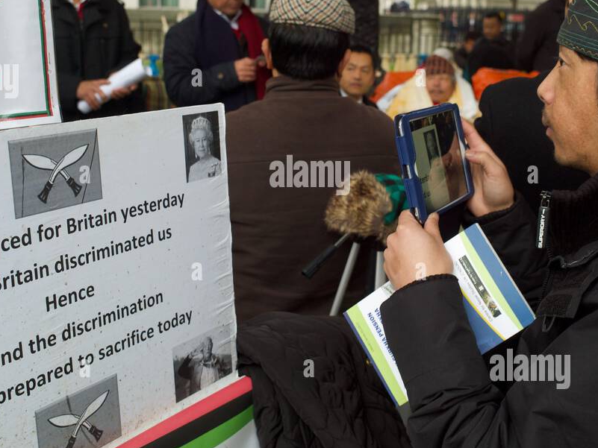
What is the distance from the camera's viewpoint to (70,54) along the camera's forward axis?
4.64 meters

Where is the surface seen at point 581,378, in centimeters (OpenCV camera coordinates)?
(46, 25, 132)

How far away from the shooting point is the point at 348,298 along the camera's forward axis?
2.92m

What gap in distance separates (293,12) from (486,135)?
1019 millimetres

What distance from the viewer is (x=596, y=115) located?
62.4 inches

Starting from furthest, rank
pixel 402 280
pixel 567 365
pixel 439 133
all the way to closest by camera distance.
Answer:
pixel 439 133, pixel 402 280, pixel 567 365

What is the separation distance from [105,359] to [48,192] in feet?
1.20

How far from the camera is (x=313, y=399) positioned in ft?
5.78

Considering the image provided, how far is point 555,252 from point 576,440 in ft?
1.33

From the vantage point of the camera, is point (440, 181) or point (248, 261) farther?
point (248, 261)

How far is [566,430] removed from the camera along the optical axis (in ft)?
4.34

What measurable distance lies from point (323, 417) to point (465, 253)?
18.5 inches

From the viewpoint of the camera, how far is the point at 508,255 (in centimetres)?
214

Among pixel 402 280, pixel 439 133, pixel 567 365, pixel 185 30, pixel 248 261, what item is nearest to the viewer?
pixel 567 365

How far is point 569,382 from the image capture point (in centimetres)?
133

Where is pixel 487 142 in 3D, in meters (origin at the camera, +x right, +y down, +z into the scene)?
(0.57, -0.25, 2.43)

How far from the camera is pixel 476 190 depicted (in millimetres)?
2248

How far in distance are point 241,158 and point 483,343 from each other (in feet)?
4.22

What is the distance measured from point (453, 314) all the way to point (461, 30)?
78.5 ft

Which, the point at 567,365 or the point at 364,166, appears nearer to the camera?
the point at 567,365

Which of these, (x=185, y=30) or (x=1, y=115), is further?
(x=185, y=30)

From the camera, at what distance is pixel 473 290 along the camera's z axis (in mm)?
1715

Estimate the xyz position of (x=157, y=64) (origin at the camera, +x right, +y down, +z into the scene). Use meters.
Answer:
(-1.83, -2.07, 10.45)
